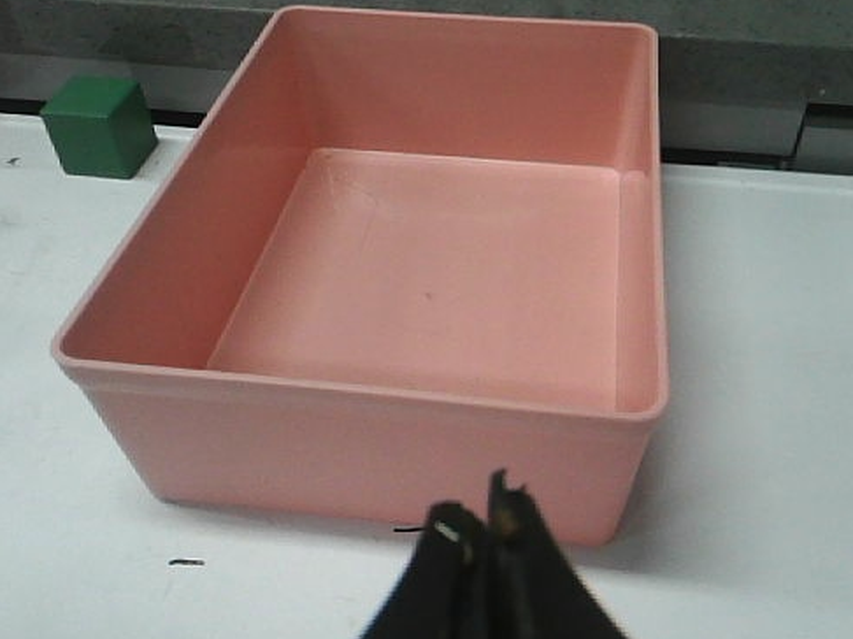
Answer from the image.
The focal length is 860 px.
Not the length, the width: how wide is the green cube at <97, 120>?
[a] 0.064 metres
[b] 0.125 metres
-> a
I need the actual distance from the green cube at <97, 120> to the pink bin at <381, 295>, not the on-screen one.
[a] 0.458 metres
[b] 0.229 metres
-> b
Estimate the camera's range to the green cube at <97, 120>.
[a] 1.890 metres
[b] 0.306 metres
[c] 1.030 metres
[d] 0.561 metres
-> d
